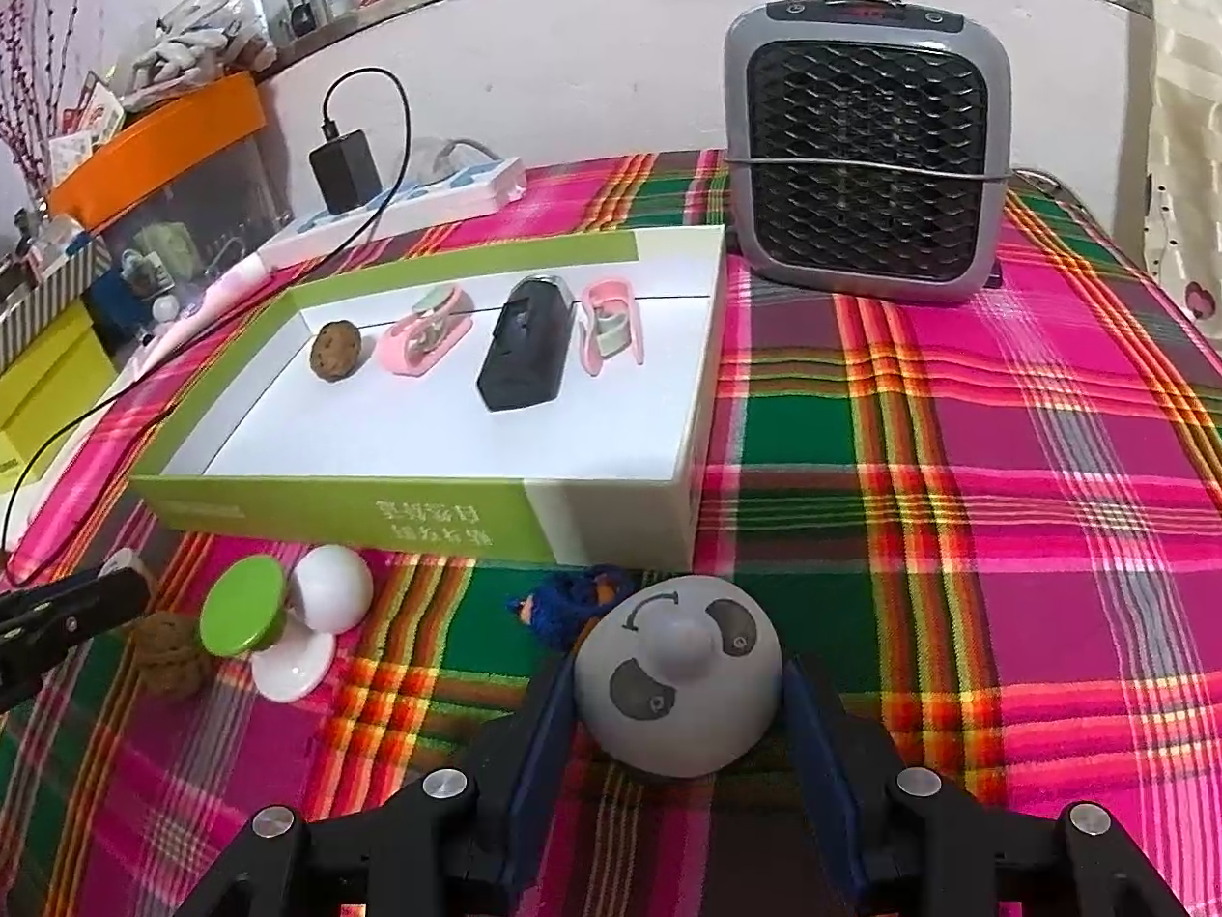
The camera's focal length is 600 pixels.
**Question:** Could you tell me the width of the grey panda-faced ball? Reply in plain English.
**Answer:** Width-wise, the grey panda-faced ball comes in at 42mm.

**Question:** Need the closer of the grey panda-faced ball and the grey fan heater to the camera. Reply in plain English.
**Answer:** Between the grey panda-faced ball and the grey fan heater, the lens is nearest to the grey panda-faced ball.

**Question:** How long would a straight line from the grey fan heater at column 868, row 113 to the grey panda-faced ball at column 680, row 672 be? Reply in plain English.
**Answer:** The grey fan heater at column 868, row 113 and the grey panda-faced ball at column 680, row 672 sit about 204mm from each other.

